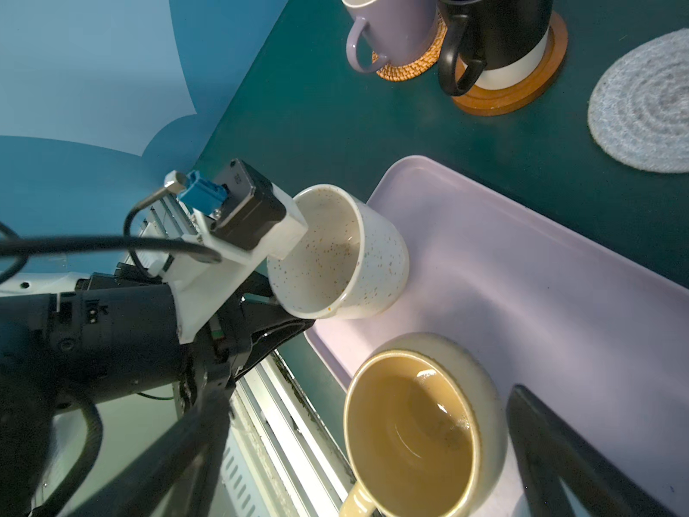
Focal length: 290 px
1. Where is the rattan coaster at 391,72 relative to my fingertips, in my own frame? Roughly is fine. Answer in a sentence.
The rattan coaster at 391,72 is 2 in right, 4 in up and 14 in forward.
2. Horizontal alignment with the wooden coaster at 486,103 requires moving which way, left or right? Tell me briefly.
I'd say right.
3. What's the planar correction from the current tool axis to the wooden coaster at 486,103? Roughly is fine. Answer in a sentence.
It's 5 in right and 3 in up in the gripper's frame.
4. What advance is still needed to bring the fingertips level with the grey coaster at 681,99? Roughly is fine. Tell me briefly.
Something like 7 in.
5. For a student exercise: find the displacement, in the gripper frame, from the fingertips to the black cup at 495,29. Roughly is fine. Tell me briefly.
Head 4 in right, 5 in up and 8 in forward.
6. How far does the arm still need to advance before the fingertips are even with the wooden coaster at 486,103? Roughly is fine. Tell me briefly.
Approximately 10 in.
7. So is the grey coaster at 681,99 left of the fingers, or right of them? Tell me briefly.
It's right for the grey coaster at 681,99.
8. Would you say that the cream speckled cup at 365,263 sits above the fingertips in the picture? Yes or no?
Yes.
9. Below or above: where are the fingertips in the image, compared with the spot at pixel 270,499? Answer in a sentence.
The fingertips appear above the spot at pixel 270,499 in the image.
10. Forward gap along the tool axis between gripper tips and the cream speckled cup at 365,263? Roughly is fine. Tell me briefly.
Roughly 4 in.
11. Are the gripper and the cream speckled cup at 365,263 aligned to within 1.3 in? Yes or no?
Yes.
